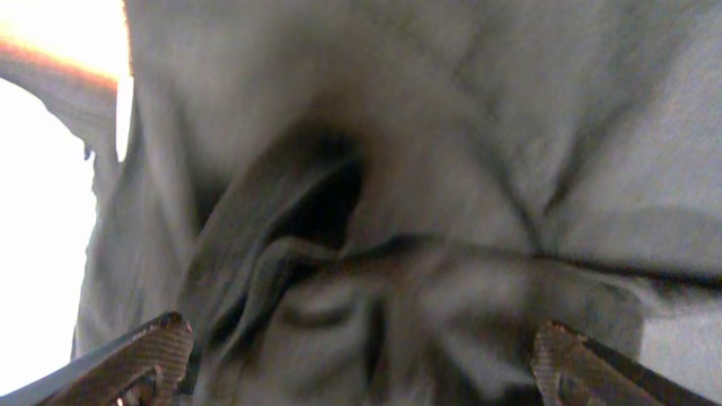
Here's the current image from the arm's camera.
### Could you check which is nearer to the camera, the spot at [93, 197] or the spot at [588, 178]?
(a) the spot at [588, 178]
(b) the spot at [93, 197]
a

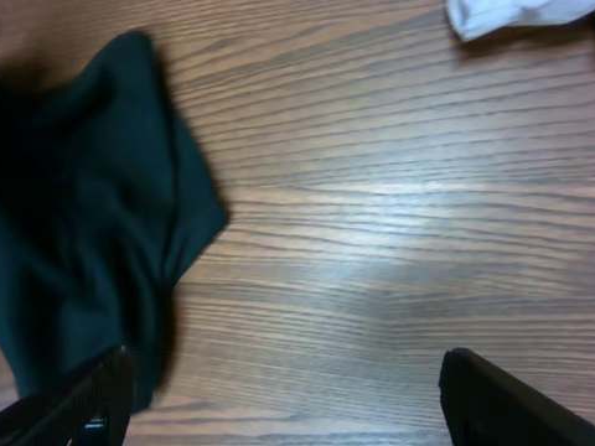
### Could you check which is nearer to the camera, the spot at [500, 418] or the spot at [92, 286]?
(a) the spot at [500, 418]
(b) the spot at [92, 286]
a

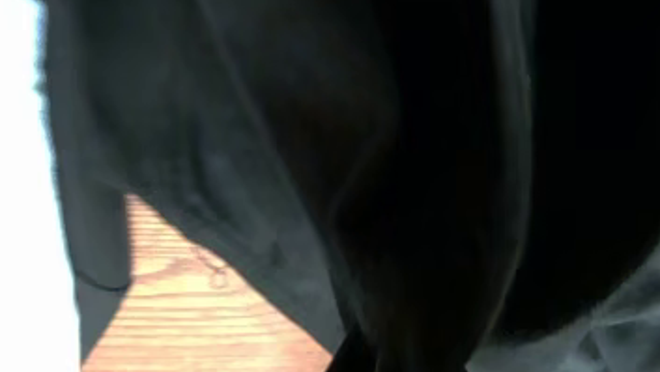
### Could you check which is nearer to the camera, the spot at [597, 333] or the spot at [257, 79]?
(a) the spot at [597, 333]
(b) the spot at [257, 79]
b

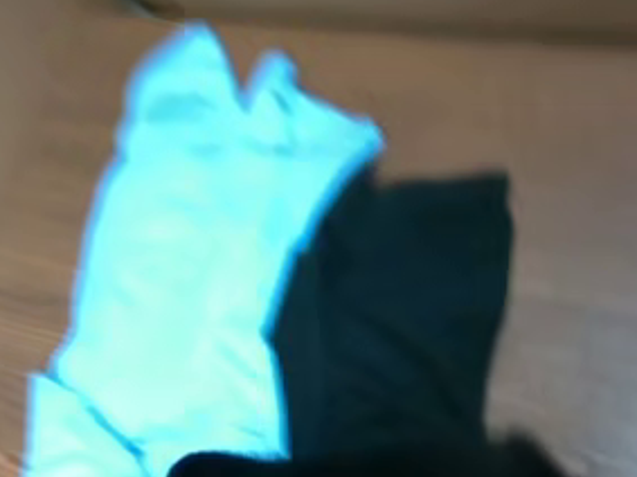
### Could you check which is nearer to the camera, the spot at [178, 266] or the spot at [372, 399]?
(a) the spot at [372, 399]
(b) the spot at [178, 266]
a

